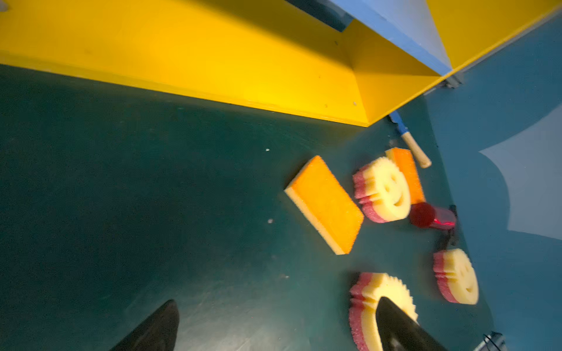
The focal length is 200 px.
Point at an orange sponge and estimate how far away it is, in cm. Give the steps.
Pixel: (315, 190)
Edges: (300, 171), (355, 238)
Size in the image = sqrt((355 - 300)**2 + (238 - 171)**2) = 87 px
True size ~ 11.7 cm
Depth = focal length * true size / size in the image = 200 * 11.7 / 87 = 26.9 cm
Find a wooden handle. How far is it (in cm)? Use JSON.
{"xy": [420, 156], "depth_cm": 45.1}
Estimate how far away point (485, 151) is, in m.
0.562
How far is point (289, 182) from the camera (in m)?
0.263
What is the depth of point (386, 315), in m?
0.082
